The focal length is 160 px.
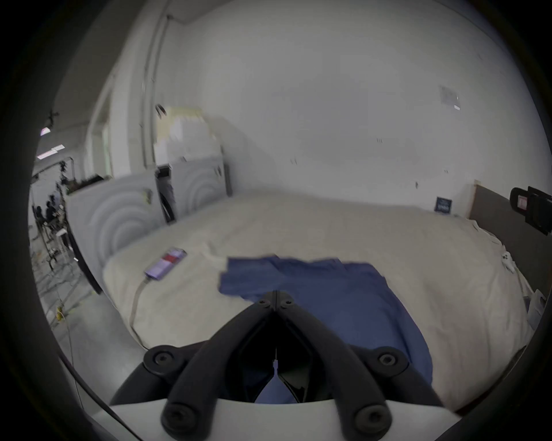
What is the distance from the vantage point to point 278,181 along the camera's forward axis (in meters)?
1.31

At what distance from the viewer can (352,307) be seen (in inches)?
12.56

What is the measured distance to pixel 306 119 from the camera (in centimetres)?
103.5

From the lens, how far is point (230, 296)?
37.0cm

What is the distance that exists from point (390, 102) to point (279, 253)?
123.8 centimetres

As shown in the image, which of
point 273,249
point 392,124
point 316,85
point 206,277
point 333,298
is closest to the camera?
point 333,298

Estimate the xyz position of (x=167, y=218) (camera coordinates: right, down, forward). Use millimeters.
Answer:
(-711, -18, 906)

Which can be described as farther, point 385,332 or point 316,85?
point 316,85

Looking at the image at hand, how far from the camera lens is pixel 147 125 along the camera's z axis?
1.16 metres

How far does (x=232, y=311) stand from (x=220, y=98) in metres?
1.66

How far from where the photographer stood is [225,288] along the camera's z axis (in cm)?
38.9

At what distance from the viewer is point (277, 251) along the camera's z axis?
53.8 centimetres

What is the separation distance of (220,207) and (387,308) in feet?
3.16

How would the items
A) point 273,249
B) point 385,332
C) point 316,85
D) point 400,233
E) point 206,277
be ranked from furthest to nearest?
point 316,85 > point 400,233 > point 273,249 > point 206,277 > point 385,332

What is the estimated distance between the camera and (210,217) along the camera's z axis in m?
0.83

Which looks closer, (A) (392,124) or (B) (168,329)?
(B) (168,329)

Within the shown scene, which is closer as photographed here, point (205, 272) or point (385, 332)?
point (385, 332)

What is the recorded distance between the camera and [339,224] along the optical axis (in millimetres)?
720

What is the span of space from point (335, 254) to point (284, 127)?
3.399 feet

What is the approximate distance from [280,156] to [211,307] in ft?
3.79

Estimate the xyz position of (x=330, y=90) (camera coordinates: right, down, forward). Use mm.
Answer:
(385, -928, 875)

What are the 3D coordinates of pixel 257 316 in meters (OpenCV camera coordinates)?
(-0.010, 0.051, 0.077)

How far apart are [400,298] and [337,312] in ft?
0.62
